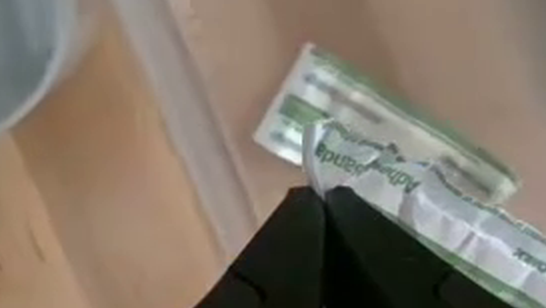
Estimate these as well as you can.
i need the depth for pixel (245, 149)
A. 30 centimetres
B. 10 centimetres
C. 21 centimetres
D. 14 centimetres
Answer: C
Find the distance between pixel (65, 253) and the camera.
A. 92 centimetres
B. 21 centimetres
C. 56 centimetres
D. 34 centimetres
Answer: B
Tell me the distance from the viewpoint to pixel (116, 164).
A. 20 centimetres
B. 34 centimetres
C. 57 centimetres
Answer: A
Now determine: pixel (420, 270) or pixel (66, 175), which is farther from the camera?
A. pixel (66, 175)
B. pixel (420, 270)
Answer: A
